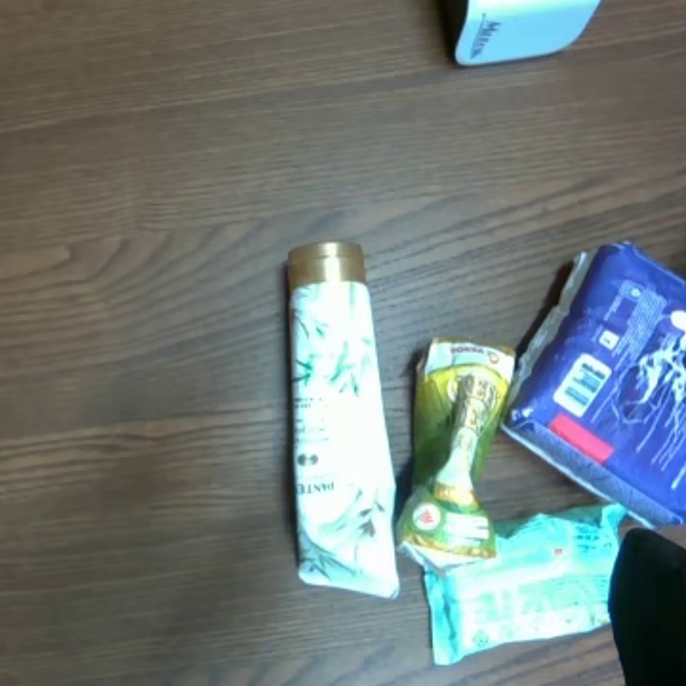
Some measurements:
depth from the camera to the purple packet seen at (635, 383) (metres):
0.35
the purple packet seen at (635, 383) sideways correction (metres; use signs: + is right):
0.21
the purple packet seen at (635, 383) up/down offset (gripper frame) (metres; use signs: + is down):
0.10
